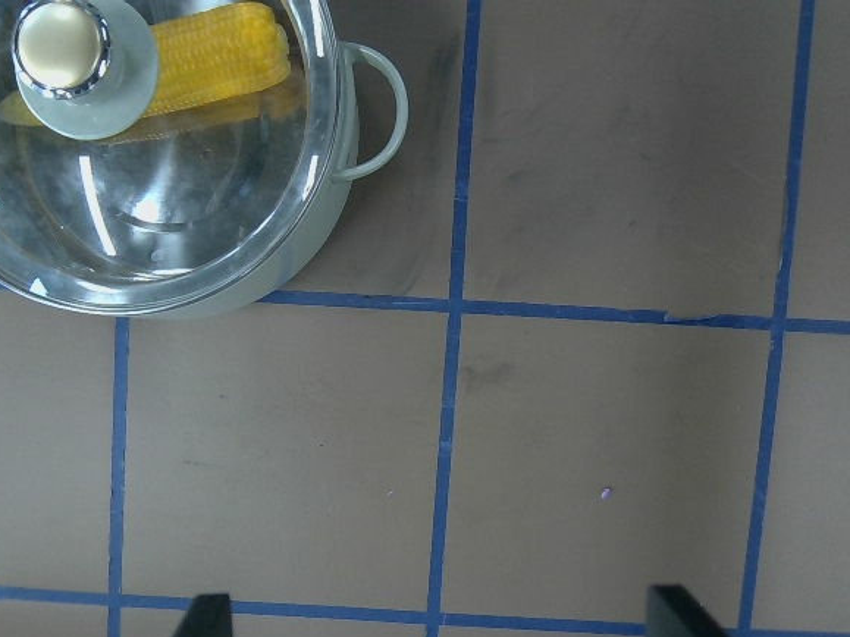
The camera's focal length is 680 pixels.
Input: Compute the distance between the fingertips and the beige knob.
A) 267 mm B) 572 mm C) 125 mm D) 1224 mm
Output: A
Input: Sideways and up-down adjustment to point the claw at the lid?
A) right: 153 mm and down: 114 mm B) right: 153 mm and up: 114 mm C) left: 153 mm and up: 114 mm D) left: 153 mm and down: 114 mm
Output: C
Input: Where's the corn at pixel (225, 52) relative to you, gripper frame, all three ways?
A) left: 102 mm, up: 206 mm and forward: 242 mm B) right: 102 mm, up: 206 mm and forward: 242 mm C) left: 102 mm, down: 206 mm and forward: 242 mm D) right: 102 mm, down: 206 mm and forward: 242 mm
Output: A
